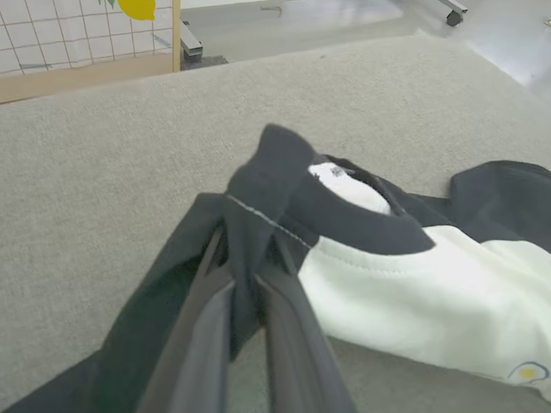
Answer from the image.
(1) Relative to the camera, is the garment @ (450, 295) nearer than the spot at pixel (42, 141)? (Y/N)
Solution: Y
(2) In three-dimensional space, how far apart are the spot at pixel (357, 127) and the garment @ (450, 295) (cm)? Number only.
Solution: 22.6
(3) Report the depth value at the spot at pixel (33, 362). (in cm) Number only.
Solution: 16.0
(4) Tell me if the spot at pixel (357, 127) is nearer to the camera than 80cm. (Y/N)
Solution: Y
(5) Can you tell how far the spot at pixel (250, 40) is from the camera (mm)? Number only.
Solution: 1064
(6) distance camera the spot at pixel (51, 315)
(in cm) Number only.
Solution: 17.4
